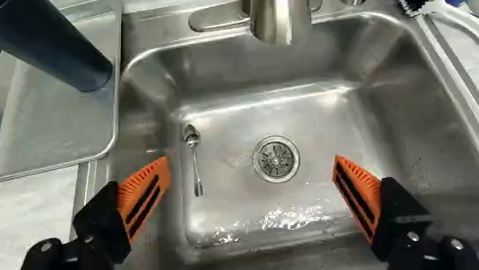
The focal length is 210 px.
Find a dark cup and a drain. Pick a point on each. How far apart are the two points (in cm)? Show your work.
Dark cup: at (33, 36), depth ~ 24.1 cm
Drain: at (277, 156), depth ~ 47.7 cm
Gap in the image plane ~ 37.2 cm
Depth gap = 47.7 - 24.1 = 23.6 cm
Straight-line distance = sqrt(gap in the image plane**2 + depth gap**2) = sqrt(37.2**2 + 23.6**2) = 44.1 cm
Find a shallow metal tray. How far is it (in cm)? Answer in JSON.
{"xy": [39, 125], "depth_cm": 33.6}
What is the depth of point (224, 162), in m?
0.479
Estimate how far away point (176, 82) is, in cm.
46.3
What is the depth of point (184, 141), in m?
0.500
